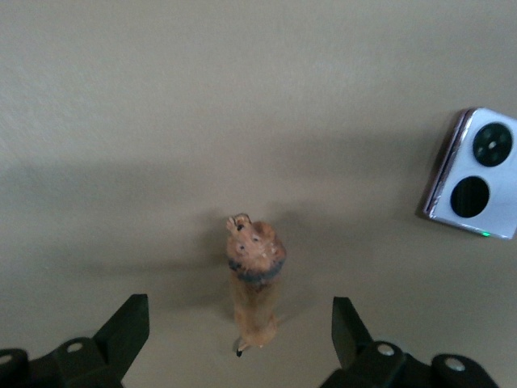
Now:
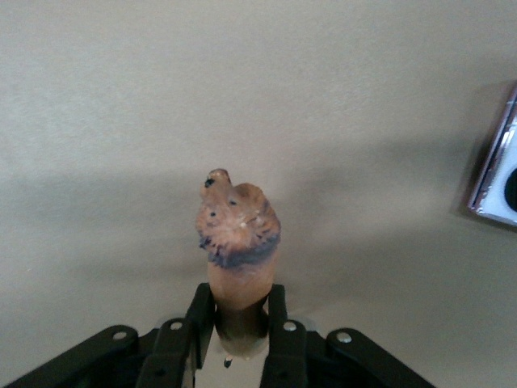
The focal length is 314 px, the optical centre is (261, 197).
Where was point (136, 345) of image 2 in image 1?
on the gripper
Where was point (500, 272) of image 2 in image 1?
[446, 264]
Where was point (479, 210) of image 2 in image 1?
[431, 214]
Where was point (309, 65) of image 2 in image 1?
[298, 93]
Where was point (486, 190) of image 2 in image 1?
[437, 198]
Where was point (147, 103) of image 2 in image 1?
[157, 121]
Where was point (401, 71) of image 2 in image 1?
[372, 100]
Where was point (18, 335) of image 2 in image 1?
[35, 325]
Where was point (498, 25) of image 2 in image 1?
[447, 66]
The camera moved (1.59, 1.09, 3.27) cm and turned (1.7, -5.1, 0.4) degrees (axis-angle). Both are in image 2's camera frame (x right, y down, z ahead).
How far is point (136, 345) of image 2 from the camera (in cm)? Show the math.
In image 1: it moves with the camera, so can't triangulate
Depth by eye ≈ 11.0 cm
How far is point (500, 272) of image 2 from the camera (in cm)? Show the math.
In image 1: (446, 264)
Lens distortion: small
With the camera's turn undone = (446, 264) rotated by (-1.7, 5.1, -0.4) degrees = (488, 277)
Parallax in x = 488 - 500 = -12 px
Pixels from centre = 488 - 261 = 227 px
Depth = (focal length × move right - pixels from centre × move ahead) / parallax = (314 × 1.59 - 227 × 3.27) / (-12) = (499.26 - 742.29) / (-12) = -243.03 / (-12) = 20.3 cm
